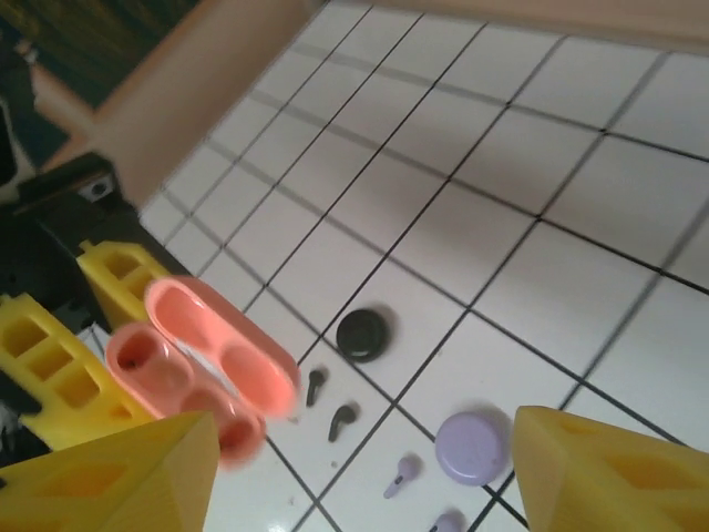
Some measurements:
Prompt: What's the depth to the spot at (x=352, y=65)? In mm, please. No need to be exact. Say it as you would aloud.
Response: five hundred ninety-two millimetres

Prompt: Which is closer to the camera if you compare the spot at (x=409, y=500) and the spot at (x=394, y=90)?
Response: the spot at (x=409, y=500)

Prompt: quick q: the spot at (x=281, y=50) under 400 millimetres from the cam?
Response: no

Prompt: Is the spot at (x=592, y=302) farther from the camera than the spot at (x=682, y=44)?
Response: no

Prompt: Give me the depth of the spot at (x=318, y=347). In mm, please. No need to be exact. Say it as you would aloud.
Response: four hundred fifteen millimetres

Prompt: Between the spot at (x=281, y=50) and the spot at (x=394, y=90), what's the distance? In mm, please. No need to be exact. Say it as you would aloud.
Response: two hundred sixty-four millimetres

